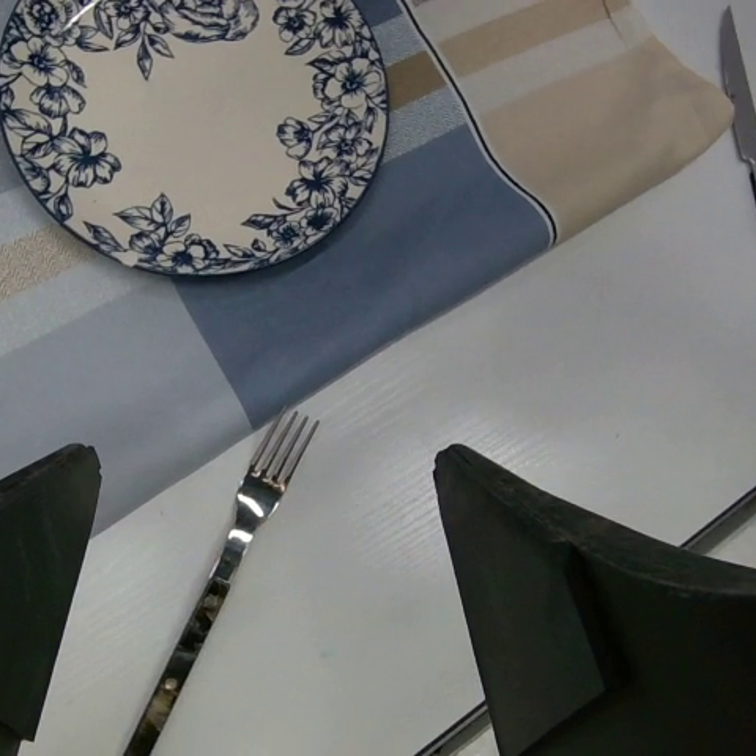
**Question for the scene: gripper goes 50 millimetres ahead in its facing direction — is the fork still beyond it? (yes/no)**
yes

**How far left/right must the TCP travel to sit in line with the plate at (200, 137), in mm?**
45 millimetres to the left

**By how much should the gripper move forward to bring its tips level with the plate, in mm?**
251 millimetres

